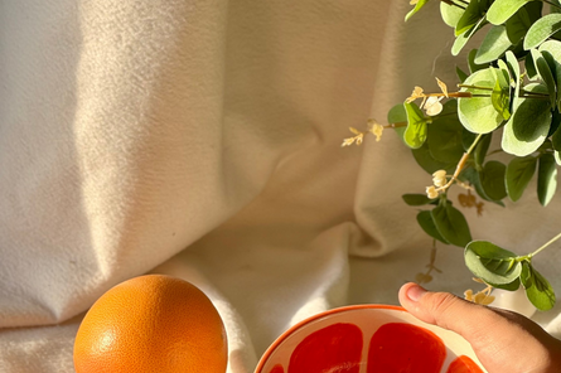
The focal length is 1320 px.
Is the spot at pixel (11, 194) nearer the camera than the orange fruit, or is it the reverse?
The orange fruit.
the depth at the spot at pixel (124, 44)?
0.781 meters.
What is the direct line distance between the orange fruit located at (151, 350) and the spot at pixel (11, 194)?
0.191 meters.
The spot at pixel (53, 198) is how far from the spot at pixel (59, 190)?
0.007 meters.
